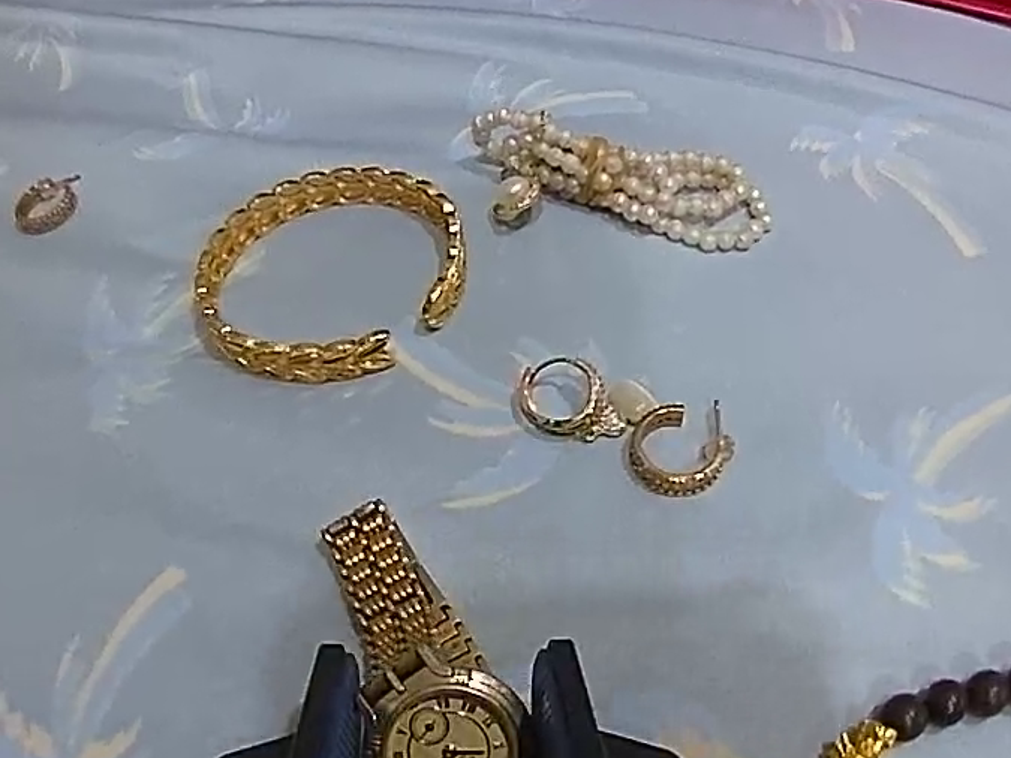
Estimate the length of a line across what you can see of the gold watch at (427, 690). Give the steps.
Real size ≈ 1.6 cm
Edge pixels: (369, 703), (497, 676)
Size in the image = √((497 − 369)² + (703 − 676)²) = 131 px
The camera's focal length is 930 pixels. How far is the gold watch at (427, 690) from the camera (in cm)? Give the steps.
Distance = focal length × real size ÷ size in the image = 930 × 1.6 ÷ 131 = 11.4 cm
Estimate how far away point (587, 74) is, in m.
0.23
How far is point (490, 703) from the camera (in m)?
0.11
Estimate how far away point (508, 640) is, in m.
0.15
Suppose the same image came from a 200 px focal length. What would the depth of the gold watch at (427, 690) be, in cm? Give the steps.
Distance = focal length × real size ÷ size in the image = 200 × 1.6 ÷ 131 = 2.4 cm
